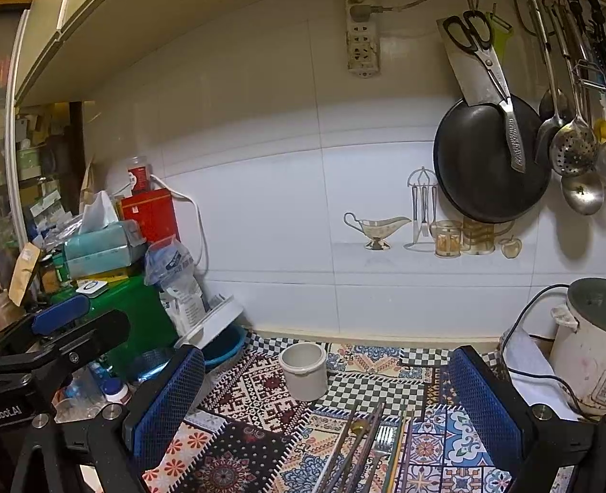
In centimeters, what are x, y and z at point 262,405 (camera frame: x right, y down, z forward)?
(-8.7, 31.8, 53.1)

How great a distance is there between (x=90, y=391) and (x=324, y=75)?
81.2cm

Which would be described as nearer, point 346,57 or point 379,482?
point 379,482

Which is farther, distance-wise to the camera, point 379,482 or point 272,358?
point 272,358

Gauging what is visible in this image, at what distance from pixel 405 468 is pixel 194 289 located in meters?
0.595

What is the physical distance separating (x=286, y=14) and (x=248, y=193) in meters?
0.425

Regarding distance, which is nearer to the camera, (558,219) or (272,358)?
(558,219)

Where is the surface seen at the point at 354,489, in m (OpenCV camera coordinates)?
(0.070, 0.357, 0.323)

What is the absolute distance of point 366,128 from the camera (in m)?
0.527

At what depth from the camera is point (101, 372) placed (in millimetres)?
507

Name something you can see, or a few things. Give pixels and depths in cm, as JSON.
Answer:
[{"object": "utensils", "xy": [361, 461], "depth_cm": 37.3}, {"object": "white cup", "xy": [303, 369], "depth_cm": 49.8}]

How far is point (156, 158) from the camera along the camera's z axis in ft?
2.369

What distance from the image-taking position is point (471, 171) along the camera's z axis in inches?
16.47

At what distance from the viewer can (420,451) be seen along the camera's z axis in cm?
36.6

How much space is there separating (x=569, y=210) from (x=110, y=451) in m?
0.704

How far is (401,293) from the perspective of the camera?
60.3cm

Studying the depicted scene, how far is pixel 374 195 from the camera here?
1.848 feet

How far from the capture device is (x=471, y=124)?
391 millimetres
